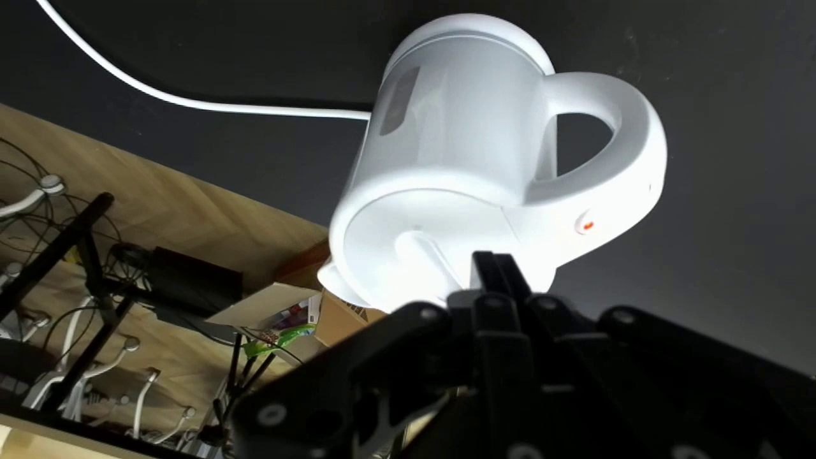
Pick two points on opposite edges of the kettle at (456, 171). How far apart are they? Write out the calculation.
Physical span ≈ 14.6 cm
Opposite edges: (363, 139), (623, 231)
Apparent span = √((623 − 363)² + (231 − 139)²) = 276 px
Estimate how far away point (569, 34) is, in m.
0.32
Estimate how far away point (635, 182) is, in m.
0.22
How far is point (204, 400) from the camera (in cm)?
295.8
